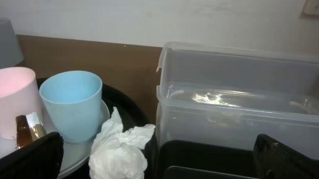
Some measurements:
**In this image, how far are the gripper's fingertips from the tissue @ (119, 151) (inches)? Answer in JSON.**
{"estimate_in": 6.0}

